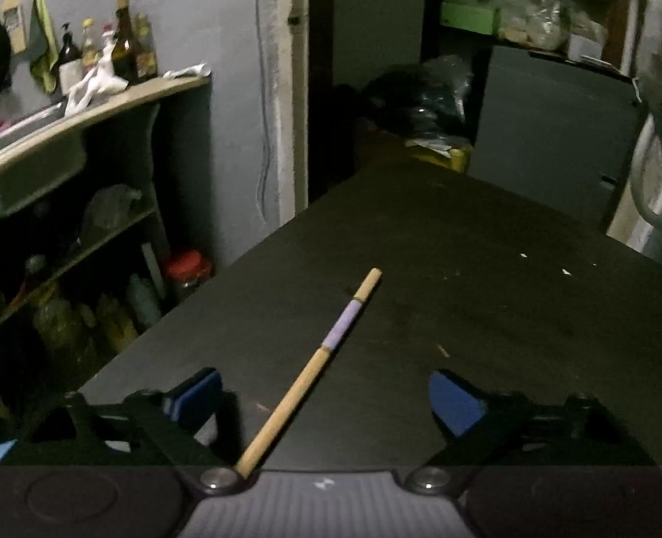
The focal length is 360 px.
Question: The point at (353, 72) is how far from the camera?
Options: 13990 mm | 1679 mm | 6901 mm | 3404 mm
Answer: 1679 mm

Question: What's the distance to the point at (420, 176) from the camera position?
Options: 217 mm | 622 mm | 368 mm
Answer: 368 mm

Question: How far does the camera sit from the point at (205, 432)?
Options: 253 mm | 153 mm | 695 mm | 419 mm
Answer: 153 mm

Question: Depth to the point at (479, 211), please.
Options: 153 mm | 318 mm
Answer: 318 mm

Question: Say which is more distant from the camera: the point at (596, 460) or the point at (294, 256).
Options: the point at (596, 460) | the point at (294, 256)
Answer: the point at (294, 256)

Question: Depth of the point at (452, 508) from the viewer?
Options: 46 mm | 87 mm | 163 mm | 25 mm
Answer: 46 mm

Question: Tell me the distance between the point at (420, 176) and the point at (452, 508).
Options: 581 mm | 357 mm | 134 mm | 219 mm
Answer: 357 mm

